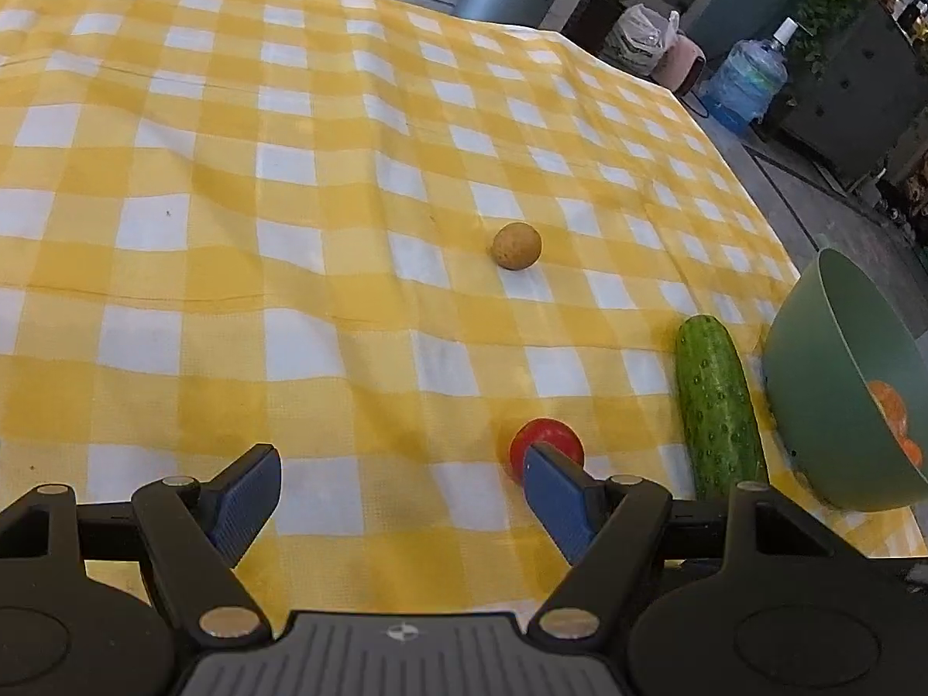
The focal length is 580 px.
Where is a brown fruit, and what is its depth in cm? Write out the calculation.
Pixel: (516, 246)
Edges: (496, 263), (537, 230)
Span in pixels = √((537 - 496)² + (263 - 230)²) = 53 px
True span ≈ 2.7 cm
Distance from the camera = focal length · true span / span in pixels = 580 · 2.7 / 53 = 29.5 cm
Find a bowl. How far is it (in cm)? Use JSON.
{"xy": [818, 389], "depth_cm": 26.8}
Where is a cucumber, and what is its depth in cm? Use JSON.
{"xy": [719, 408], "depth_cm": 25.2}
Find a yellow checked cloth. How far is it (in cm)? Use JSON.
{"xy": [90, 172], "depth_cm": 22.5}
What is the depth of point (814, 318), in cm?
27.6
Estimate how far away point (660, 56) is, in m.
1.830
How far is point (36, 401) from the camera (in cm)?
16.5
